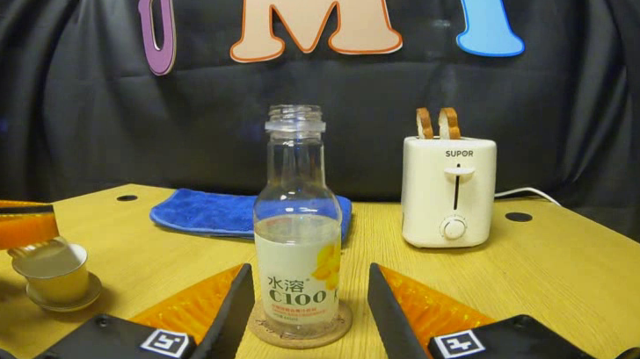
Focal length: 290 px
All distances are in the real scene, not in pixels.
How far is it from the point at (192, 98) over to the point at (221, 252)? A rough figure will do.

About 40 centimetres.

Looking at this photo, what's the depth of the point at (163, 297)? A rough figure will do.

About 22 centimetres.

What is the depth value of the point at (94, 164)? A rough figure will do.

About 60 centimetres.

distance from camera to the point at (221, 252)? A rough figure will do.

About 34 centimetres.

